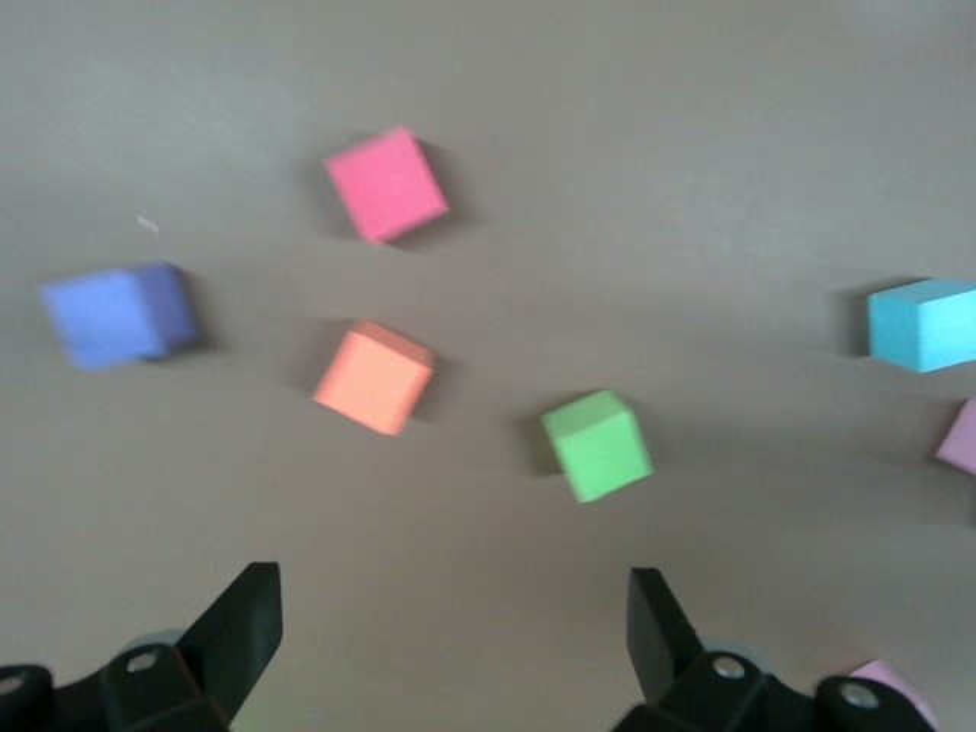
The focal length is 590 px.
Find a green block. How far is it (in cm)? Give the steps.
Position in the image: (595, 433)
Edges: (580, 400), (618, 488)
Size in pixels = √((618 - 580)² + (488 - 400)²) = 96 px
Physical size ≈ 7.9 cm
Distance = focal length × physical size / size in pixels = 590 × 7.9 / 96 = 48.6 cm
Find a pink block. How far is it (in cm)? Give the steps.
Position in the image: (391, 194)
Edges: (365, 142), (408, 230)
Size in pixels = √((408 - 365)² + (230 - 142)²) = 98 px
Physical size ≈ 6.2 cm
Distance = focal length × physical size / size in pixels = 590 × 6.2 / 98 = 37.3 cm
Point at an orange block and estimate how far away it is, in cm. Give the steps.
Position in the image: (377, 374)
Edges: (336, 357), (417, 397)
Size in pixels = √((417 - 336)² + (397 - 357)²) = 90 px
Physical size ≈ 6.4 cm
Distance = focal length × physical size / size in pixels = 590 × 6.4 / 90 = 42.0 cm
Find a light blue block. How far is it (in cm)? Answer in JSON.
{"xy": [923, 321], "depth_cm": 45.8}
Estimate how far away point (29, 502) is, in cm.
49.2
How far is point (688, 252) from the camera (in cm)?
48.6
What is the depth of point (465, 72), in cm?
43.6
